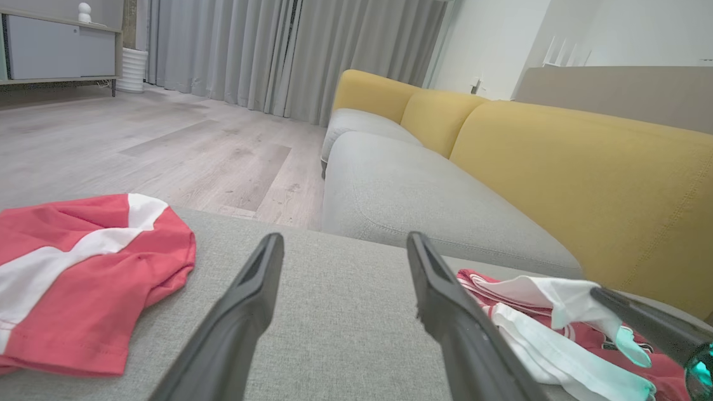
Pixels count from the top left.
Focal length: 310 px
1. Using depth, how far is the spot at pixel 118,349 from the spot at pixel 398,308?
Looks like 221 millimetres.
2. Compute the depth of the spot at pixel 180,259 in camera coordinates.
I'd estimate 258 millimetres.
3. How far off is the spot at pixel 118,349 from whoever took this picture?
173 millimetres from the camera.
